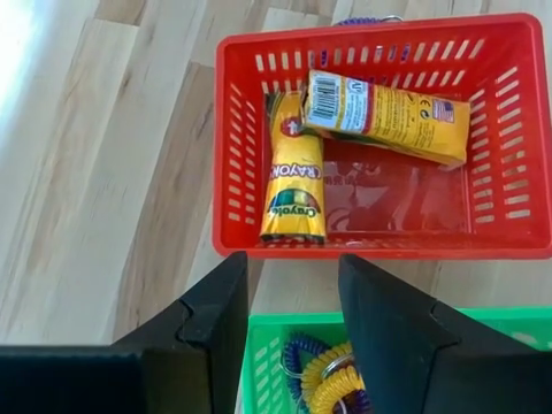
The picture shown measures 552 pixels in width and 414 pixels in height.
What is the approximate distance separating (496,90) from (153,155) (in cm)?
20.4

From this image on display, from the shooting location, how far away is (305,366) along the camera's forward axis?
0.210 metres

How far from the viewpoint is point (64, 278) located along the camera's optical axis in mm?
241

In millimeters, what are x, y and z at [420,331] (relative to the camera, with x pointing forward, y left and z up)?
(64, -25, -21)

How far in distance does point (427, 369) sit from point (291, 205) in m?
0.131

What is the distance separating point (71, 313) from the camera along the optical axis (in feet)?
0.778

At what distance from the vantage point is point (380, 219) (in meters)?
0.224

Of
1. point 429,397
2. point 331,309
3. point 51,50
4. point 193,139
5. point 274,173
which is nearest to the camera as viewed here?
point 429,397

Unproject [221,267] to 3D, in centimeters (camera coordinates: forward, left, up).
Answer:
(9.5, 1.4, -1.6)

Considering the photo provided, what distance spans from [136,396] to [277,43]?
186 millimetres

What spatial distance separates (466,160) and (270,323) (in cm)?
14.9

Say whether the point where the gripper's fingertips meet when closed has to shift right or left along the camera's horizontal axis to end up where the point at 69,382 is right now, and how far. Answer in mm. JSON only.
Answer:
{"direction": "left", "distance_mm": 24}

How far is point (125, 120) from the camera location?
0.827 feet

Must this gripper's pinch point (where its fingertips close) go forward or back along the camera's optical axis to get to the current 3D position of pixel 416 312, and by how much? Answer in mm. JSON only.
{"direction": "back", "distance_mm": 39}

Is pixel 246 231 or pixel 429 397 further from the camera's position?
pixel 246 231

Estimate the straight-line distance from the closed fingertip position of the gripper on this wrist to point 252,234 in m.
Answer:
0.103

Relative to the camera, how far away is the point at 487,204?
205 millimetres

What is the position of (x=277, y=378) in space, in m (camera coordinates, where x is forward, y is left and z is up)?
(0.205, -0.001, -0.095)

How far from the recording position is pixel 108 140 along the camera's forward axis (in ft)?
0.824

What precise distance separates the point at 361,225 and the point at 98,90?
203 mm

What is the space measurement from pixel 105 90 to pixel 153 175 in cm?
7.4

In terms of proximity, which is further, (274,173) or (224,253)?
(274,173)

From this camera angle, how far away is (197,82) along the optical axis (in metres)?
0.251

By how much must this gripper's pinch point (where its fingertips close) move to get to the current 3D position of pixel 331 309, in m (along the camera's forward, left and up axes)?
(0.112, -0.028, -0.041)

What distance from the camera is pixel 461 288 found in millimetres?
216

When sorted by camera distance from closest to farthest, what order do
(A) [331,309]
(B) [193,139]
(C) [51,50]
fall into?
(A) [331,309] < (B) [193,139] < (C) [51,50]
